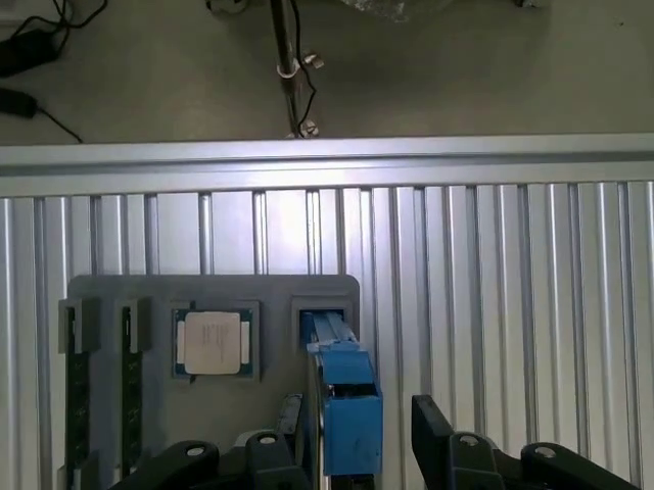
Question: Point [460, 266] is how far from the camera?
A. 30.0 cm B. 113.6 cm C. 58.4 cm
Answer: A

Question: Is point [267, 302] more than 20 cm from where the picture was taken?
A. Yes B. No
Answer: A

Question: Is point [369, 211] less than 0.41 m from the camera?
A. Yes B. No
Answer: A

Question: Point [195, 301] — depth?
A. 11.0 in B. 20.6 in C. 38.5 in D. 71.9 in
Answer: A

